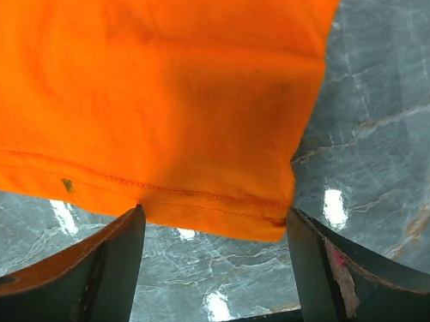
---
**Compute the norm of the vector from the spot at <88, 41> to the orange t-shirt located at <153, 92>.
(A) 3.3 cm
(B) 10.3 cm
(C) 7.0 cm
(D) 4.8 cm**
A

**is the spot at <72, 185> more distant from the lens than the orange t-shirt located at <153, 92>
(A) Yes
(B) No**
A

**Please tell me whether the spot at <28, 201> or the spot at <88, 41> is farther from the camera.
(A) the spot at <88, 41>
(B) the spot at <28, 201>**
B

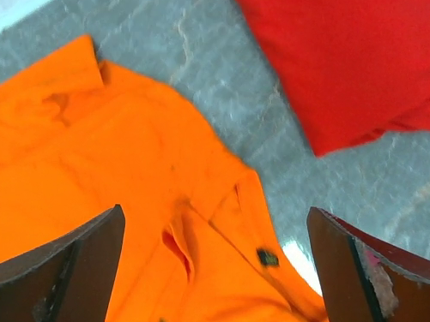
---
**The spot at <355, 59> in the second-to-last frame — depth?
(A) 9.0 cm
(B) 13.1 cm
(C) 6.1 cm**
B

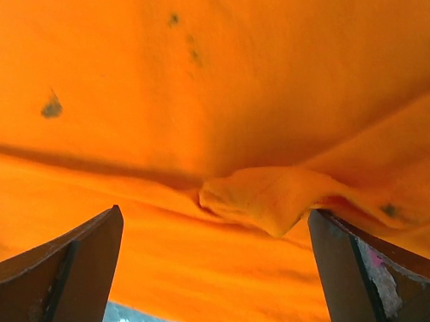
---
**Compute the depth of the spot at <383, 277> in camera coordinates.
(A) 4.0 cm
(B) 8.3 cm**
B

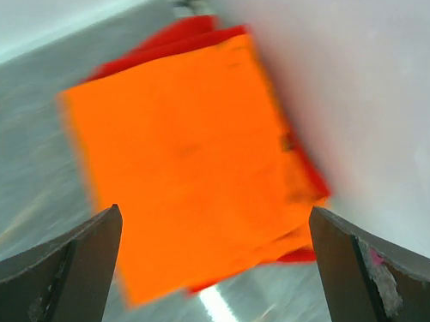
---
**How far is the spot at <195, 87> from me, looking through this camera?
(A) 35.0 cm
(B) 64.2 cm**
A

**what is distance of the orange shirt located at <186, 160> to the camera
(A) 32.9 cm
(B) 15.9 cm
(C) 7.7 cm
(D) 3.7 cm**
A

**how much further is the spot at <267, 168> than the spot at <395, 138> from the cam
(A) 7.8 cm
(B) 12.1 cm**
A

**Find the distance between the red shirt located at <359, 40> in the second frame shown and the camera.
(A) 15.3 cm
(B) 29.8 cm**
B

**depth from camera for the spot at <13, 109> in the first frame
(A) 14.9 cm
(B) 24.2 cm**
A

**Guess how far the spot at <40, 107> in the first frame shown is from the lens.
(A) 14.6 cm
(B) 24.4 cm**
A

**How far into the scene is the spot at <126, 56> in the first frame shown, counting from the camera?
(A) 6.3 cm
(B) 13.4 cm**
B

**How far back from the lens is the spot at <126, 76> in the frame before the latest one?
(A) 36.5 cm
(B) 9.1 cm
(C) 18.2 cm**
C

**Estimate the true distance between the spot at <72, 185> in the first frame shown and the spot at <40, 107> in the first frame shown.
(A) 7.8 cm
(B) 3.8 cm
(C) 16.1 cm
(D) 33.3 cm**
B

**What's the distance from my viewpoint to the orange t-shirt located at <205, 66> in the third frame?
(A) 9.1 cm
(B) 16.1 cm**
B

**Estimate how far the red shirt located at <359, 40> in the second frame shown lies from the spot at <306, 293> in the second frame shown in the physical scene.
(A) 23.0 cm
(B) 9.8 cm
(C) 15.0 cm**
A

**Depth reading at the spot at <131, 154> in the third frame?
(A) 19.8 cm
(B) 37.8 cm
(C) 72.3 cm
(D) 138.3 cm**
A

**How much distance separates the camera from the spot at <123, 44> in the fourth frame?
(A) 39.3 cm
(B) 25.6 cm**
A

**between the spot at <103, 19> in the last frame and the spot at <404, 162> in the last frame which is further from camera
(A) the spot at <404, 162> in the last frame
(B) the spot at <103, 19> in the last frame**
B

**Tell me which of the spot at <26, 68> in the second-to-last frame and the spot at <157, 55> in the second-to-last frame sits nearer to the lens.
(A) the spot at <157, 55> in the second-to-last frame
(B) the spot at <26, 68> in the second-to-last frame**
A

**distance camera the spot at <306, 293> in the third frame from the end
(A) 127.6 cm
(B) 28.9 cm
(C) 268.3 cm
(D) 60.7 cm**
B

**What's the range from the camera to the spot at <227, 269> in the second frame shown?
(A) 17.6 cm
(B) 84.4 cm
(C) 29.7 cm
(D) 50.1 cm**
C

